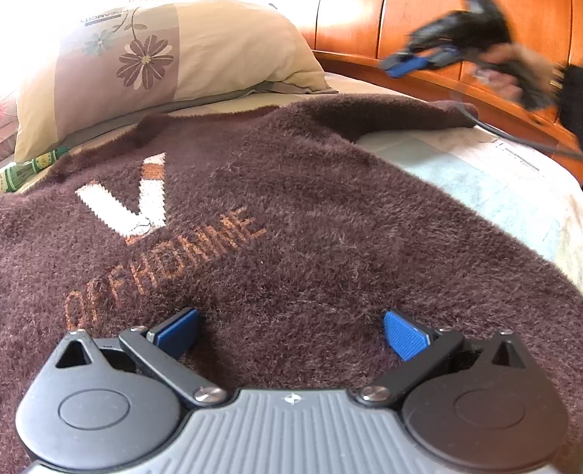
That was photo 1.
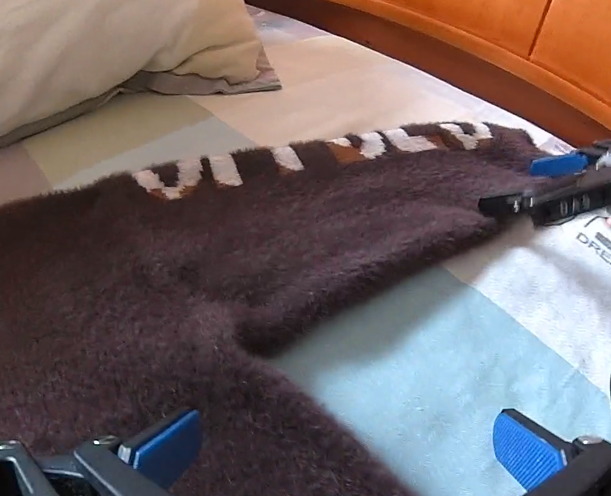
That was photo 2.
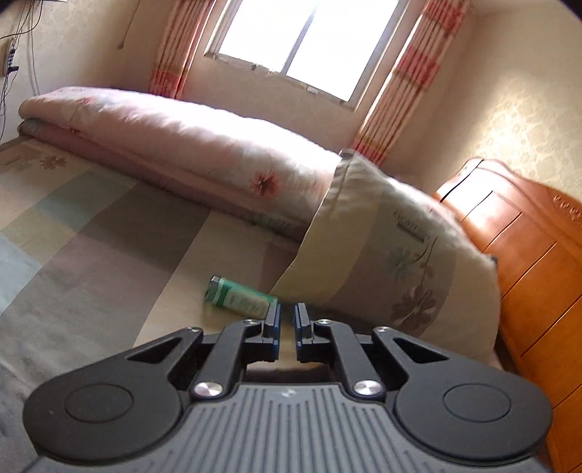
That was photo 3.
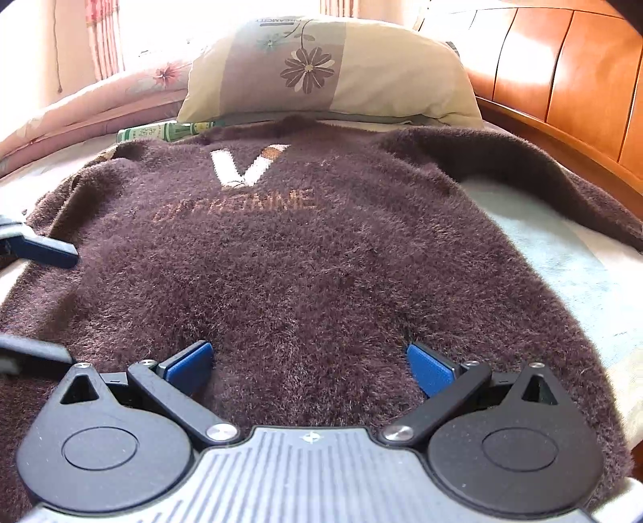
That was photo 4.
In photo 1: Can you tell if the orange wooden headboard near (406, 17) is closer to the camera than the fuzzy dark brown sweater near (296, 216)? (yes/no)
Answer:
no
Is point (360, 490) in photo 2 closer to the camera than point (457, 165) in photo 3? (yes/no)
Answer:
yes
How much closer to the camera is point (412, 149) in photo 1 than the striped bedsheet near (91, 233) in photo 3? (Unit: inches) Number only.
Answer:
5.8
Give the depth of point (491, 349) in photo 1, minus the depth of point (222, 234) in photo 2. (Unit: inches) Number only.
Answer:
-8.3
